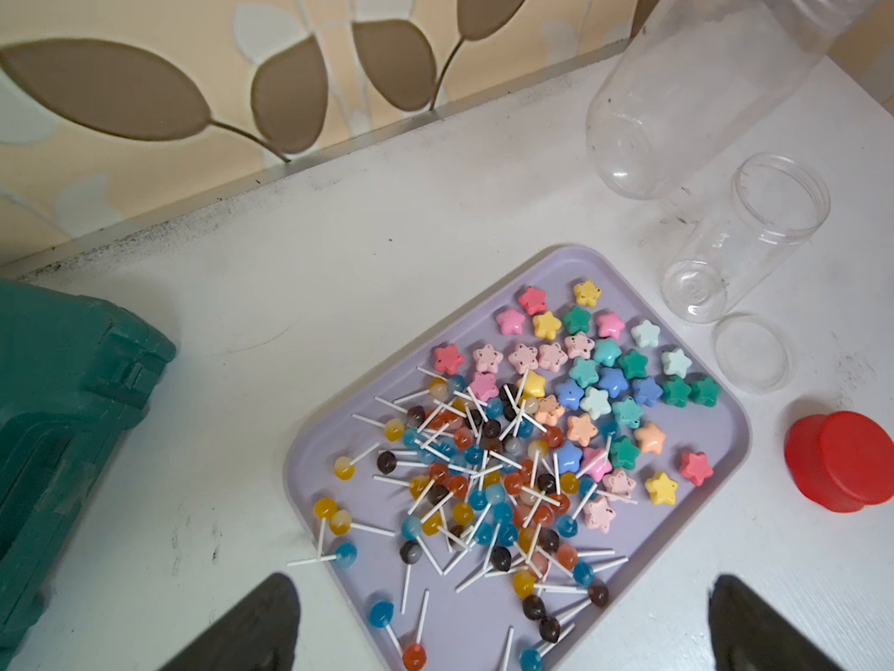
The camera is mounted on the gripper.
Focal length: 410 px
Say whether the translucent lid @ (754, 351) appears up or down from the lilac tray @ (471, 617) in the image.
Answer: up
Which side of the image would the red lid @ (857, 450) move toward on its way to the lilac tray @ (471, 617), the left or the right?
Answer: left
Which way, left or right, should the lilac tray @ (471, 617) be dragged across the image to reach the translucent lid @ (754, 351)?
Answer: right
